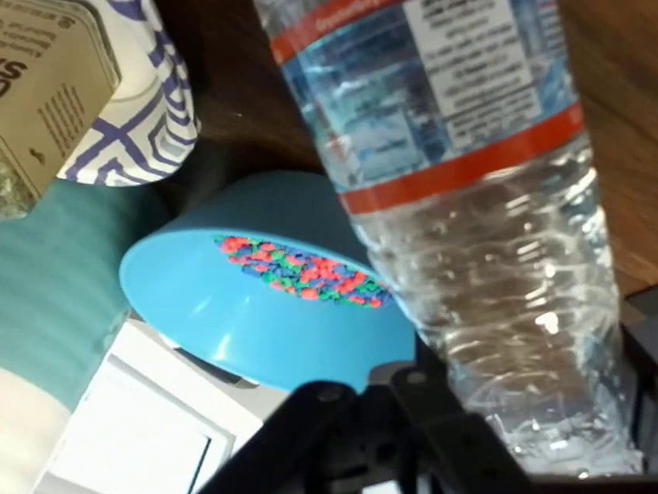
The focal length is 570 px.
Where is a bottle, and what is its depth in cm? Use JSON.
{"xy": [427, 71], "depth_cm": 10.4}
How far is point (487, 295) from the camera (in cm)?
12.4
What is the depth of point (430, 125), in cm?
10.8
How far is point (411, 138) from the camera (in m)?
0.109
